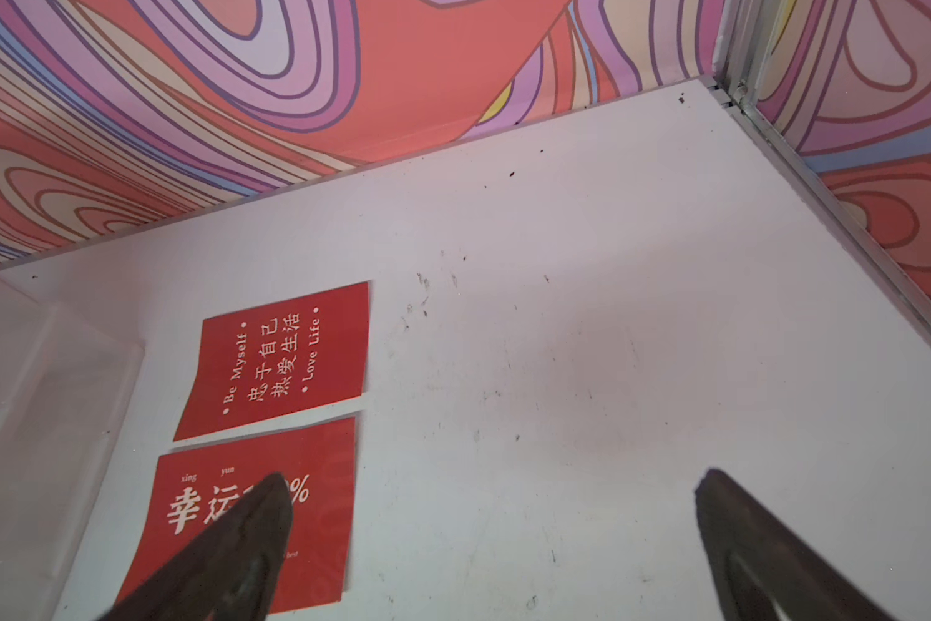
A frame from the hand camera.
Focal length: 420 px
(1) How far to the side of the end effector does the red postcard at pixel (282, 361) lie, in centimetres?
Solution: 17.1 centimetres to the left.
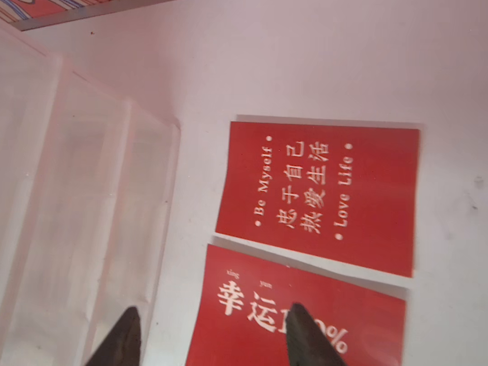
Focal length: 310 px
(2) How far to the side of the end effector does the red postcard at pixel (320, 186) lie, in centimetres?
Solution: 8.0 centimetres to the right.
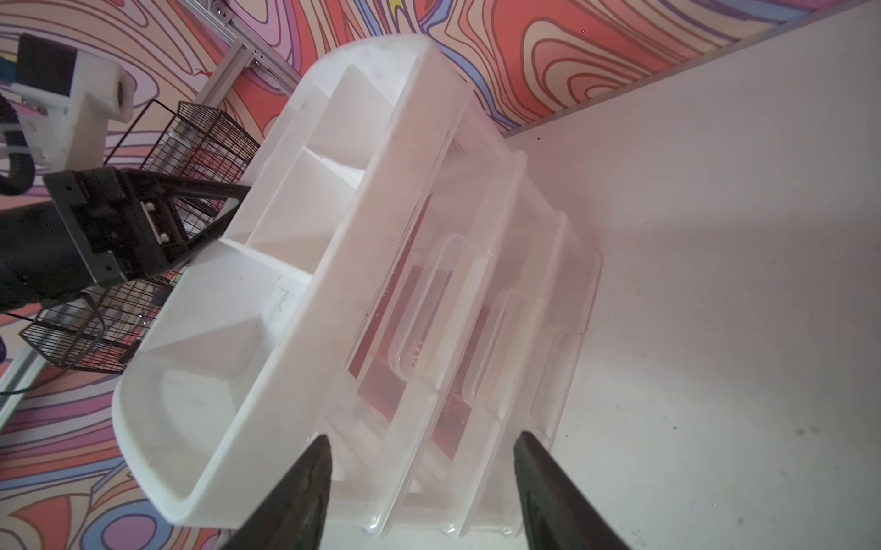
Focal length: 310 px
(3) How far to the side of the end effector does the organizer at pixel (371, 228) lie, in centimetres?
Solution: 2.5 centimetres to the left.
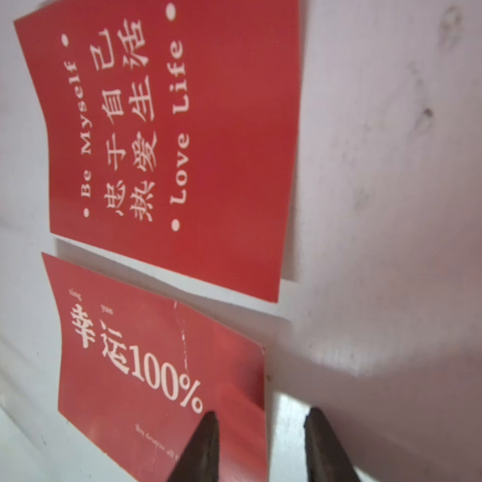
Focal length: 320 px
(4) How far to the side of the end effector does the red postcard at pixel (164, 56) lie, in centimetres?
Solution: 3.5 centimetres to the left.
